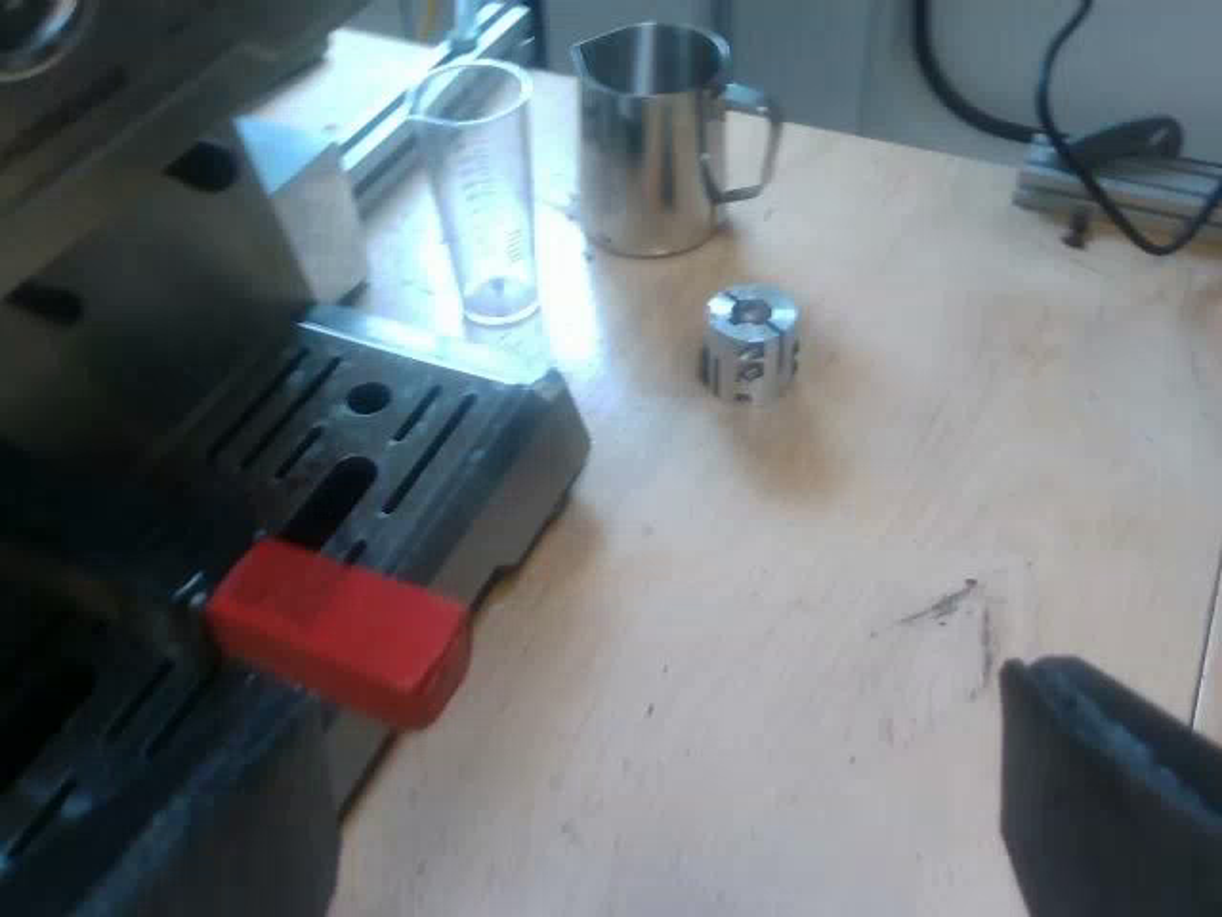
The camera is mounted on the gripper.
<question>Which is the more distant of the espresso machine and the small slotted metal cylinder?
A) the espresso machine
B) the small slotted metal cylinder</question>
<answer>B)</answer>
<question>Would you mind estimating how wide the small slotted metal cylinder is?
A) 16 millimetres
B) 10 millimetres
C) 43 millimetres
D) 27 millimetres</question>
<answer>C)</answer>
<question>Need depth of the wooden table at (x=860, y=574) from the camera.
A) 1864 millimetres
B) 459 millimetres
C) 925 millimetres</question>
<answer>B)</answer>
